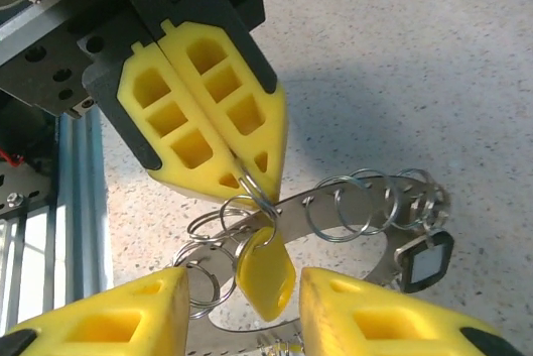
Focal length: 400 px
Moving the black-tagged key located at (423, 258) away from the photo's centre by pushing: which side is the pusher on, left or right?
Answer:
Left
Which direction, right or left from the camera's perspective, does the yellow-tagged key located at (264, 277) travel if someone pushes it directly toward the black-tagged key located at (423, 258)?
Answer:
Right
